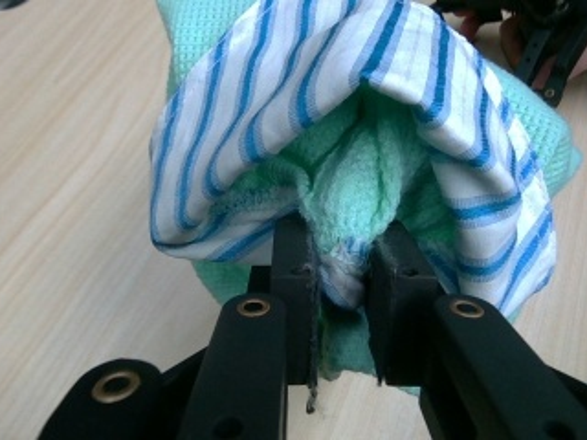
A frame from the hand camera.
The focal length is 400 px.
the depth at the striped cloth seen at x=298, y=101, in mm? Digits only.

76

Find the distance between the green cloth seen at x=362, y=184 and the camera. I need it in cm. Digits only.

9.3

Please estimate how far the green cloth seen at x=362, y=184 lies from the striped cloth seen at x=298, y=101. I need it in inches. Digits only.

1.1

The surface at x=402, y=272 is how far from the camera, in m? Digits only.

0.078

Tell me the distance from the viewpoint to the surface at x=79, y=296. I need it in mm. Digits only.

234

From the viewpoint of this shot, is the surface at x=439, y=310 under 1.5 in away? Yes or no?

No

